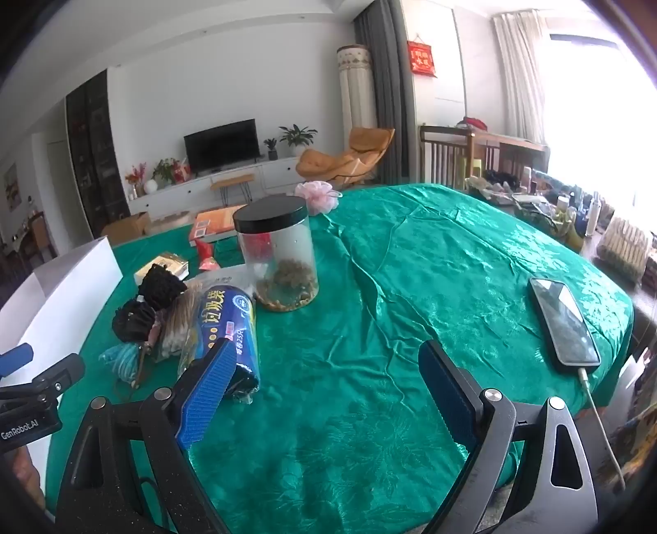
### in the picture how much farther away the point at <333, 71> is than the point at <353, 176>
Report lengths in m. No need to be exact.
0.4

### in the picture how much farther away the point at <282, 59> is than the point at <241, 399>
Report lengths in m. No need to be exact.
1.9

### Please report the distance between the lens and the point at <292, 121>. Report lengths in m. No need to be exact.
2.5

### Say how far the point at <333, 71> is from the point at <164, 166>. Report lengths in m. No need to be exact.
2.3

### Say the depth of the point at <129, 233>. Report lengths in m. No need to be exact.
2.2

### Tell me the distance between the point at <282, 59> and the point at <292, 121>. Report lengths in m. No need to be exact.
0.8

